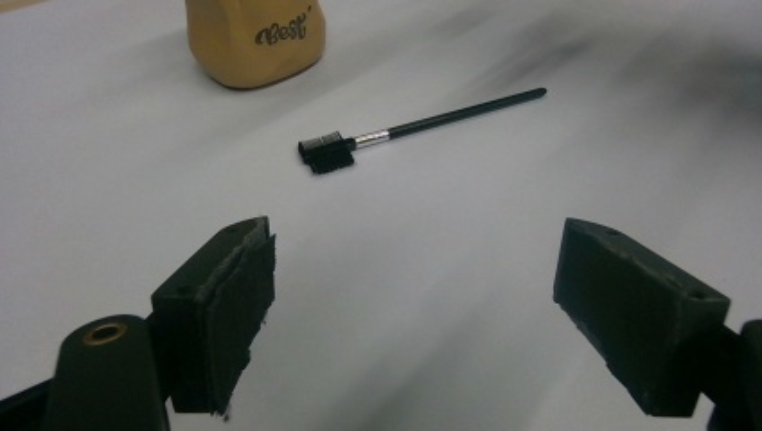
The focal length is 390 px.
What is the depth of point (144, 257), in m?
0.173
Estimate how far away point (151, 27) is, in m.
0.284
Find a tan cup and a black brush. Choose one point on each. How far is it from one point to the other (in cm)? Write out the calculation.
Tan cup: at (256, 38), depth ≈ 21.9 cm
Black brush: at (326, 149), depth ≈ 21.2 cm
Offset across the image ≈ 7.6 cm
Depth offset = 21.9 − 21.2 = 0.7 cm
Straight-line distance = √(offset across the image² + depth offset²) = √(7.6² + 0.7²) = 7.6 cm
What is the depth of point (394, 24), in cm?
30.4
